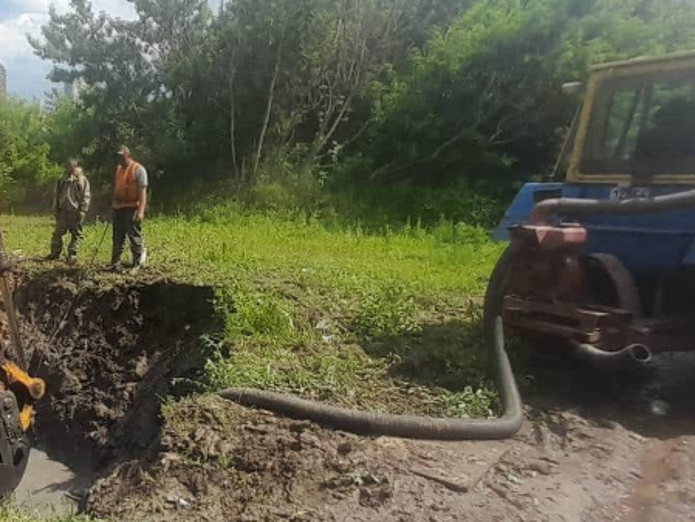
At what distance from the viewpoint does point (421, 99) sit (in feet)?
54.9

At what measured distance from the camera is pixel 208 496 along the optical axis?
427cm

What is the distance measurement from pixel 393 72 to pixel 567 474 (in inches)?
575

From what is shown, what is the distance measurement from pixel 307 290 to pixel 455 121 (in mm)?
9365

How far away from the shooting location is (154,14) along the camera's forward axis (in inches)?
722

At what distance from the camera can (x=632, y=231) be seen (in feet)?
19.4

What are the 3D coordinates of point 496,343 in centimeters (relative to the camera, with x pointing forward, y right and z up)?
(583, 104, -58)

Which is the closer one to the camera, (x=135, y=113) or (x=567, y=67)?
(x=567, y=67)

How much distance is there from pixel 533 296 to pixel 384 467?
6.88 ft

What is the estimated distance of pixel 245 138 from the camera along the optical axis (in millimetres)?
18289

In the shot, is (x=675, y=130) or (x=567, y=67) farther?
(x=567, y=67)

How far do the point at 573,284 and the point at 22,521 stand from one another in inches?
152

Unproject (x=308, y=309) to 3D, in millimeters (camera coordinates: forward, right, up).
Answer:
(7482, -367, -445)

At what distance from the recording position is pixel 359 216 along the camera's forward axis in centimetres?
1614

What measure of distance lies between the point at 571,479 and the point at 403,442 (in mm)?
954

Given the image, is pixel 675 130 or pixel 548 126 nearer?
pixel 675 130

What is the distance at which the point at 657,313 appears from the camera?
19.3ft

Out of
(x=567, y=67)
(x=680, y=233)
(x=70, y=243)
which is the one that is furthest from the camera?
(x=567, y=67)

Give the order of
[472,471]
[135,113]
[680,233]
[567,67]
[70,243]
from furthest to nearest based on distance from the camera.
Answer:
[135,113] → [567,67] → [70,243] → [680,233] → [472,471]

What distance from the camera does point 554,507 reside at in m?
4.32

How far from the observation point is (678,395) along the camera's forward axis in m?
6.20

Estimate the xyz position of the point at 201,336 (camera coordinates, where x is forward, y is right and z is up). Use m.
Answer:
(6.81, -1.25, -0.65)

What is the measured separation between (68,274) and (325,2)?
406 inches
